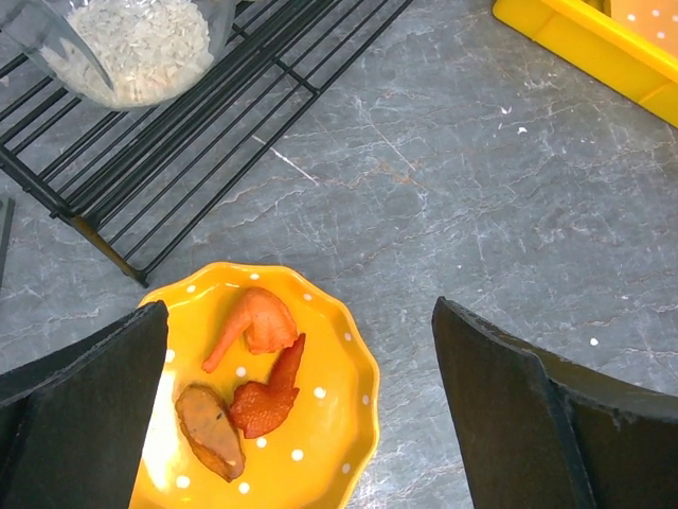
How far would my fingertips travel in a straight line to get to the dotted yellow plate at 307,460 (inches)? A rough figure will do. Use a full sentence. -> Right now, the dotted yellow plate is 8 inches from the gripper tips.
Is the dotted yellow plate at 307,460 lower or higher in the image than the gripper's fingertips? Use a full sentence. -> The dotted yellow plate at 307,460 is lower in the image.
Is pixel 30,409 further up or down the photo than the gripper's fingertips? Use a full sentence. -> In the photo, pixel 30,409 appears further down.
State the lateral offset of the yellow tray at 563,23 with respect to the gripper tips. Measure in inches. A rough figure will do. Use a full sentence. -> Lining my fingers up with the yellow tray at 563,23 takes a sideways move of 9 inches to the right.
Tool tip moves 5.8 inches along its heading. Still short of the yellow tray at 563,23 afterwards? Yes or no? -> yes
